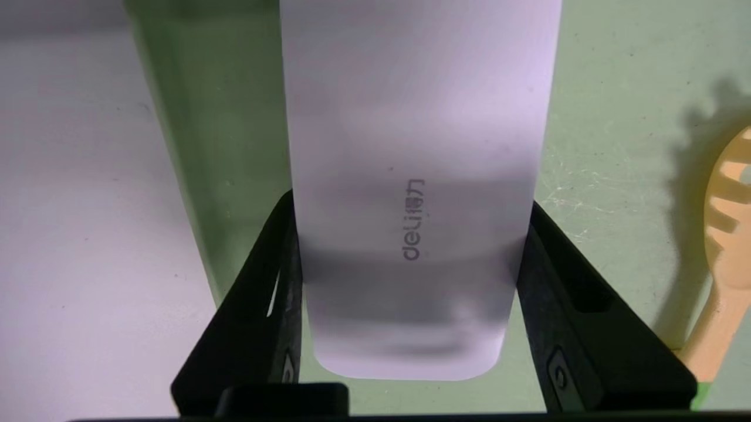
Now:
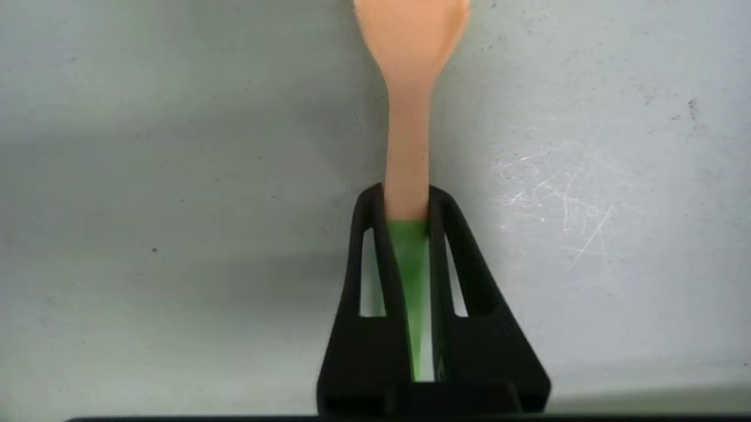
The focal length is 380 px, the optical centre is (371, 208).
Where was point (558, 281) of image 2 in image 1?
out of view
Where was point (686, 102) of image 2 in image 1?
out of view
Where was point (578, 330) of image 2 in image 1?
out of view
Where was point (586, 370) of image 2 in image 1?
out of view
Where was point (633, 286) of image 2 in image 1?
out of view
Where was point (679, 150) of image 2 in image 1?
out of view
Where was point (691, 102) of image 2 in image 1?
out of view
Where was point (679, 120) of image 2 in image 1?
out of view
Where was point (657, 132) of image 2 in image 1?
out of view
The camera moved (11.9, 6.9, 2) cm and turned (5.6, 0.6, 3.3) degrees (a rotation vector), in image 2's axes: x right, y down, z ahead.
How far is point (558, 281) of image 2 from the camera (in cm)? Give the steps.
Same point in image 1: out of view, so can't triangulate
Depth by eye ≈ 12.7 cm
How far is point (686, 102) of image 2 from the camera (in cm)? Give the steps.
Same point in image 1: out of view, so can't triangulate
Depth by eye ≈ 10.7 cm
